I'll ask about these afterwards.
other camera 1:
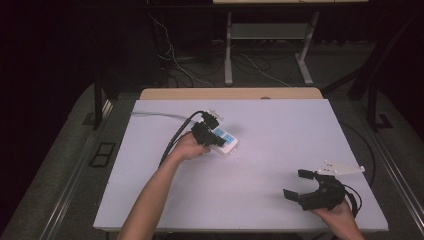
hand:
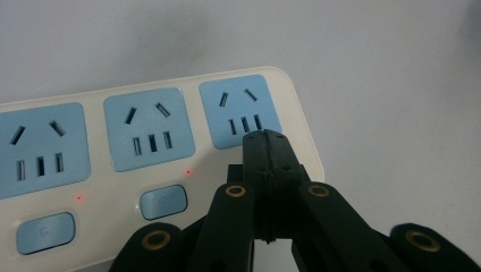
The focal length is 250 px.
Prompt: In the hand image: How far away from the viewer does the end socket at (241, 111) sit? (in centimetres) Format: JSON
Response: {"value_cm": 11.8}

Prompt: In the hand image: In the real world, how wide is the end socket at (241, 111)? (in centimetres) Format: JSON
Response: {"value_cm": 3.4}

